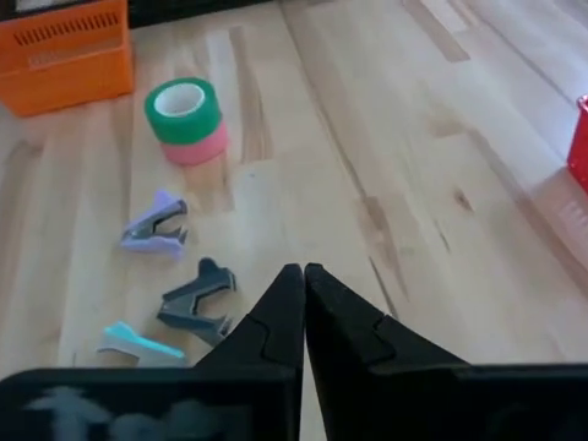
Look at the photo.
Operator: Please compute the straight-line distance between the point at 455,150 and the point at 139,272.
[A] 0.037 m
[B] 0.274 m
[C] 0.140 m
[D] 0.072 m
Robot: [B] 0.274 m
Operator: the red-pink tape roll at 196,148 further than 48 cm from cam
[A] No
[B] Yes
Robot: [A] No
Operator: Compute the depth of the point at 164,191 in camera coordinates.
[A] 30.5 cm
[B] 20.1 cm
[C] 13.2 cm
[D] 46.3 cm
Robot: [A] 30.5 cm
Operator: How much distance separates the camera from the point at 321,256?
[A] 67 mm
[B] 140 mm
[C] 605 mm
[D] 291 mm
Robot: [D] 291 mm
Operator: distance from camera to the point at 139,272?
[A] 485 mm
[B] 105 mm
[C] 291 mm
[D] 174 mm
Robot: [C] 291 mm
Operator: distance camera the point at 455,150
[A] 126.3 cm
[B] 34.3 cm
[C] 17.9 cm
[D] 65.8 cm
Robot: [B] 34.3 cm
